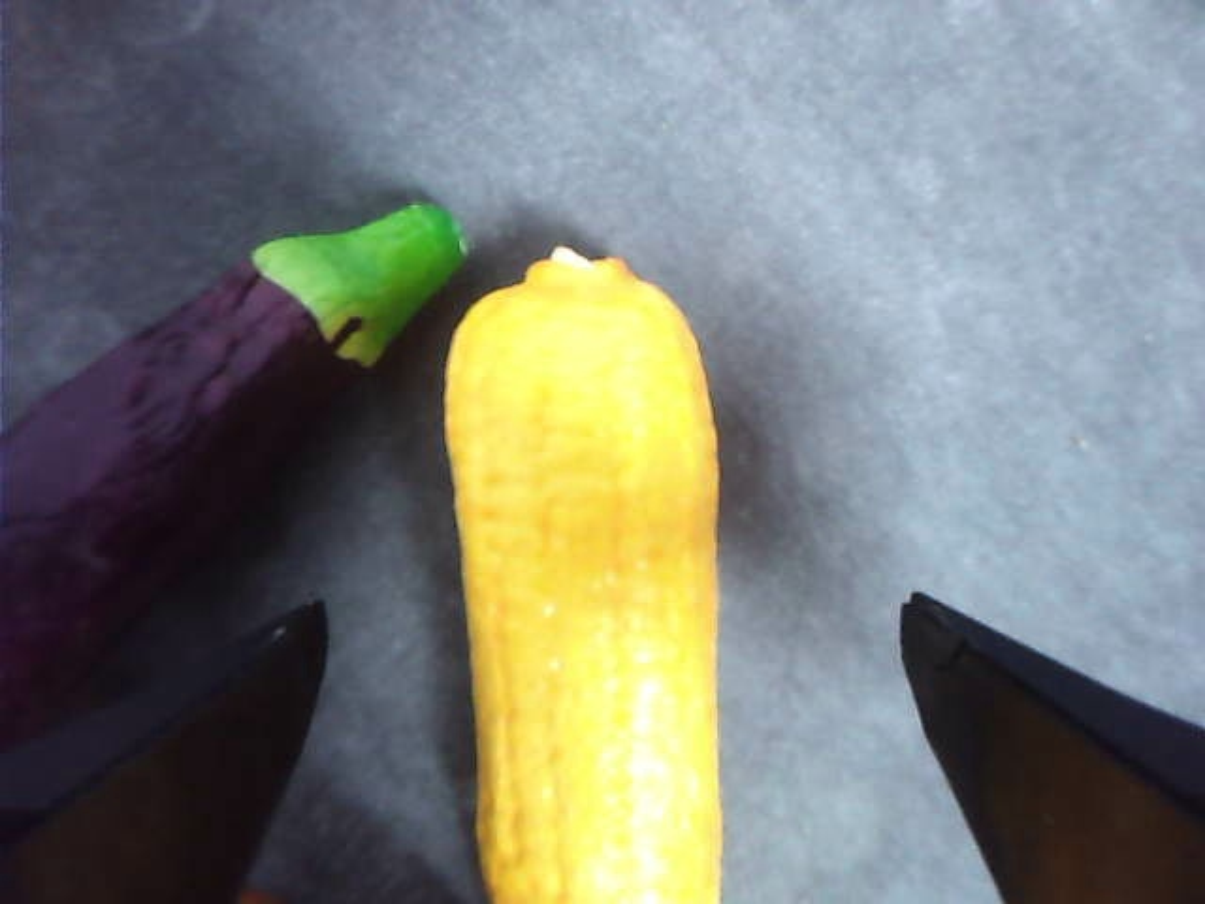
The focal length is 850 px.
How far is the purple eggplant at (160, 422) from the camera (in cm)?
13.1
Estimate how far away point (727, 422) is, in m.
0.166
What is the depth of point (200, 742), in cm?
9.7
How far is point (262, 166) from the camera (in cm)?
15.9
